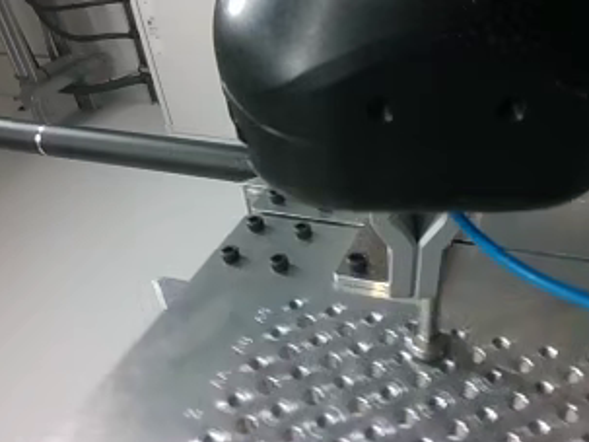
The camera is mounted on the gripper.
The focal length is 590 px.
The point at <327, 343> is 0.0cm above the table.
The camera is 19.7cm above the table.
